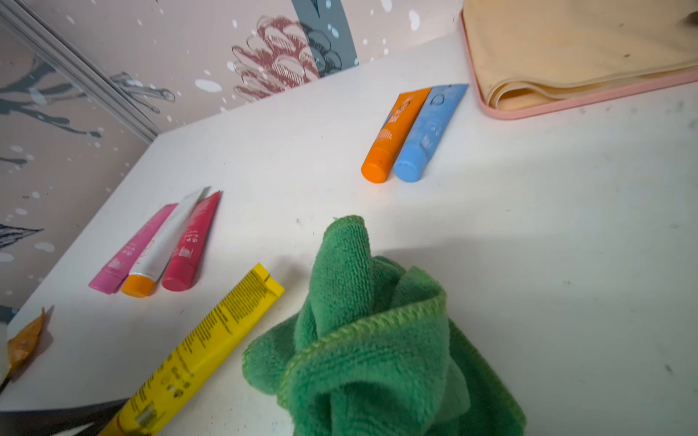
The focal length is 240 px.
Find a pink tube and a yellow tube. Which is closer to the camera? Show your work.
Pink tube: pixel (177, 279), depth ≈ 25.7 cm
Yellow tube: pixel (200, 355), depth ≈ 18.0 cm
Comparison: 18.0 < 25.7
Answer: yellow tube
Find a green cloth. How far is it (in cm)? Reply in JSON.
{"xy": [408, 365], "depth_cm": 6.1}
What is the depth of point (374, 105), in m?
0.291
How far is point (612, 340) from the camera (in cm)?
13.2
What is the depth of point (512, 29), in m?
0.251
